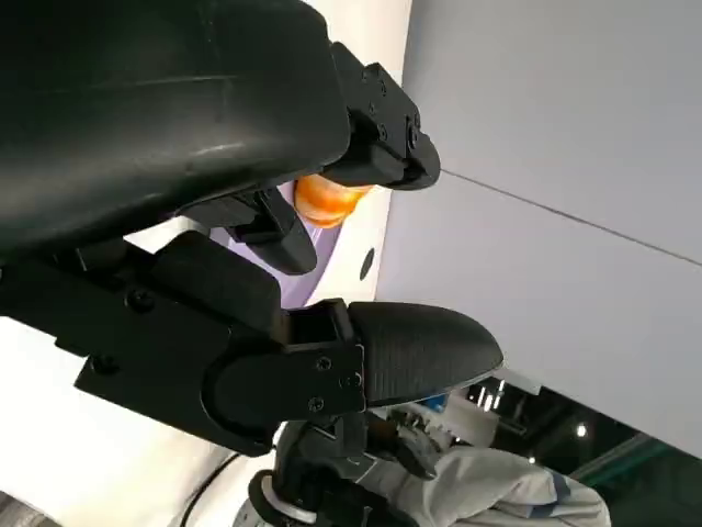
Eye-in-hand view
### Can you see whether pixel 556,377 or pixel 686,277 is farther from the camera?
Pixel 556,377.

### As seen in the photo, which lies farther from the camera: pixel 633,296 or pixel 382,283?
Pixel 382,283.

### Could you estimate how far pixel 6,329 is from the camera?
16.4 cm.

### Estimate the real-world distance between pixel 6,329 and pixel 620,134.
51.7 cm.

